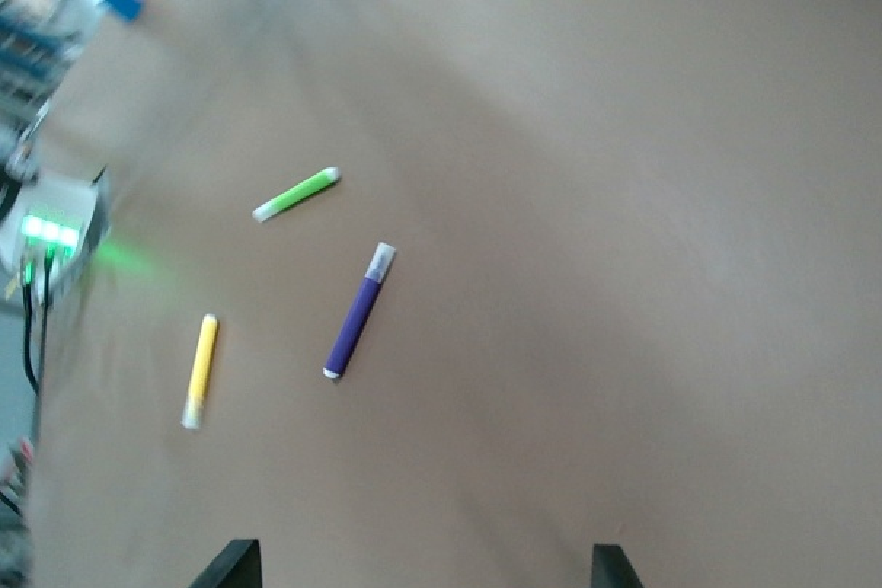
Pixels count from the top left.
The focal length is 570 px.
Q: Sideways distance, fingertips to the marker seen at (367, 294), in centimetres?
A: Left 7.8 centimetres.
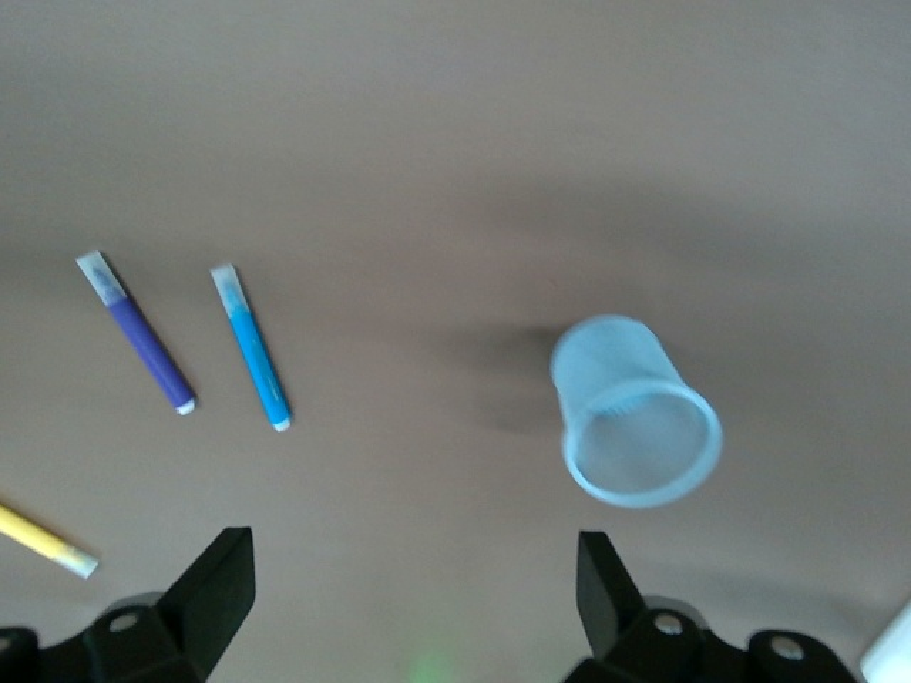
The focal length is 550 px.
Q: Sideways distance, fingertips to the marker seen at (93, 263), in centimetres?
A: Left 23.9 centimetres.
